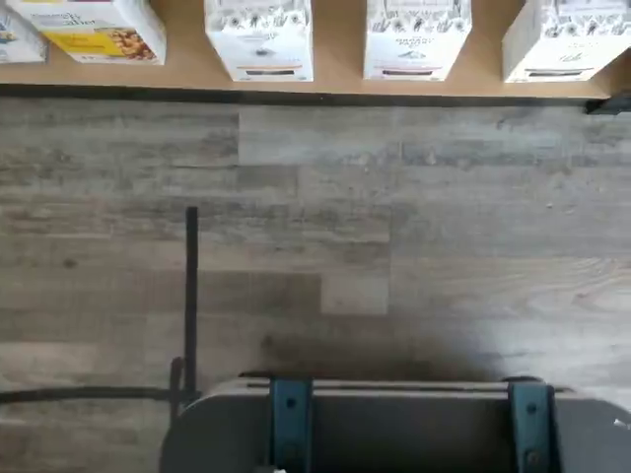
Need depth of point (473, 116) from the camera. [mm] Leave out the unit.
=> 945
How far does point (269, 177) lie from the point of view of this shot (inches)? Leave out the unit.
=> 37.5
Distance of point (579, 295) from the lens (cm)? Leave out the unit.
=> 92.4
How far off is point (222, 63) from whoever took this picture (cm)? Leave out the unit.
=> 89.0
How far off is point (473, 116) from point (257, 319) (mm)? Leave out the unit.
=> 469
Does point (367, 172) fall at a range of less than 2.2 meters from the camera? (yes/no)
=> Yes.
